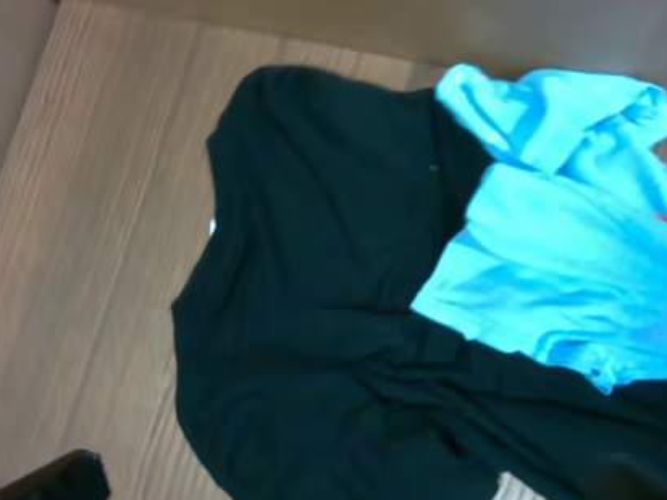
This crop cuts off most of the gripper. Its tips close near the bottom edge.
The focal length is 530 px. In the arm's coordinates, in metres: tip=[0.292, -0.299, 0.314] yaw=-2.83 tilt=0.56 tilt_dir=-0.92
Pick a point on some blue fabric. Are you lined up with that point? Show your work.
Blue fabric: pixel (619, 273)
Going straight down, the gripper lands at: (432, 373)
Gap right in the image ≈ 0.127 m
Gap up in the image ≈ 0.072 m
Image right, in the arm's axes = (cos(yaw), sin(yaw)) = (cos(-2.83), sin(-2.83)) = (-0.952, -0.307)
Image up, in the arm's axes = (-sin(yaw), cos(yaw)) = (0.307, -0.952)
Move = gap right × image right + gap up × image up = 0.127 × (-0.952, -0.307) + 0.072 × (0.307, -0.952) = (-0.099, -0.108) m
Target = tip + move = (0.292, -0.299) + (-0.099, -0.108) = (0.193, -0.407) m
Distance to move = √((-0.099)² + (-0.108)²) = 0.147 m
Lined up (within 0.02 m)? 0.147 ≥ 0.02, so no
